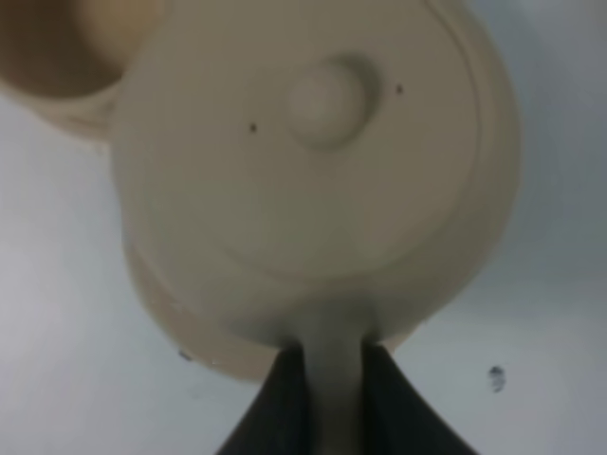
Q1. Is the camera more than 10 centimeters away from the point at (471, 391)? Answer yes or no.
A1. yes

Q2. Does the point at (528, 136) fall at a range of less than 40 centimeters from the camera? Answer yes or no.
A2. yes

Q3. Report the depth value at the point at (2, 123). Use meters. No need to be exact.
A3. 0.19 meters

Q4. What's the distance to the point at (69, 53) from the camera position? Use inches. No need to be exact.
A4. 7 inches

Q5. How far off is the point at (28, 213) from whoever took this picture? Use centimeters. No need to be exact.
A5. 19 centimeters

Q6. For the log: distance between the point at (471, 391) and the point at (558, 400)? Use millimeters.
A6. 33 millimeters

